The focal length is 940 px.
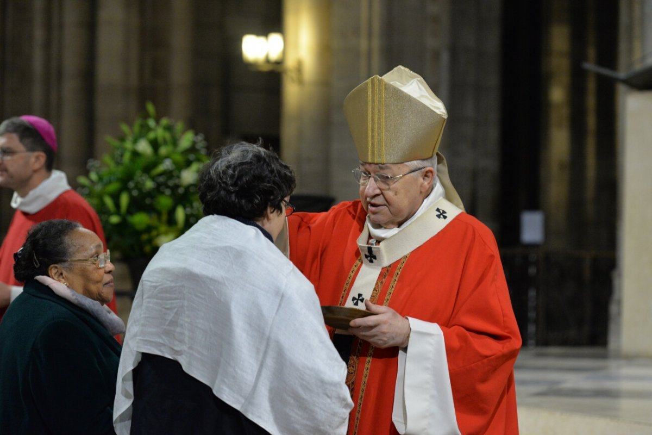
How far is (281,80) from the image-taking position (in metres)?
13.2

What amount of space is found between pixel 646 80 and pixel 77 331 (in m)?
5.88

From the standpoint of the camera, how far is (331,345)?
221cm

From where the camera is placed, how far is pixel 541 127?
1817 centimetres

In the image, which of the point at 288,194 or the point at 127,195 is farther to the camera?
the point at 127,195

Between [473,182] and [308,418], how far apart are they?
40.0ft

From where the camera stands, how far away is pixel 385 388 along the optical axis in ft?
9.35

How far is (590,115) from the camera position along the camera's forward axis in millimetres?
18203

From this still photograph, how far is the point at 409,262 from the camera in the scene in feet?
9.71

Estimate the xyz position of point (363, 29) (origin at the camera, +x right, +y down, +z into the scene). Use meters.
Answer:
(0.43, -2.17, 10.87)

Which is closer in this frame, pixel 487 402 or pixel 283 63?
pixel 487 402

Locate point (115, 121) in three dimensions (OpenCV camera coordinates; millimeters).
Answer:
(-2597, -1183, 11633)

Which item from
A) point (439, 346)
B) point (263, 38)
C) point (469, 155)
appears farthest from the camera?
point (469, 155)

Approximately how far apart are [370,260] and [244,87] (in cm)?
1065

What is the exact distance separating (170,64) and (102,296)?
970 centimetres

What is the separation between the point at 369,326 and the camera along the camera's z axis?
8.54 ft

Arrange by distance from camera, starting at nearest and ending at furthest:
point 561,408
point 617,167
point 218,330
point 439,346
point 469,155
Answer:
point 218,330 < point 439,346 < point 561,408 < point 469,155 < point 617,167

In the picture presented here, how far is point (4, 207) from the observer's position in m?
12.1

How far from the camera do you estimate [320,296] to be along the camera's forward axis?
3133 millimetres

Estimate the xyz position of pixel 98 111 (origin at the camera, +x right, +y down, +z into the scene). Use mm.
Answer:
(-2801, -1299, 11594)

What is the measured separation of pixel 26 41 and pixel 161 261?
11045 mm

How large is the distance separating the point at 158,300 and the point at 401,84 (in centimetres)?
119
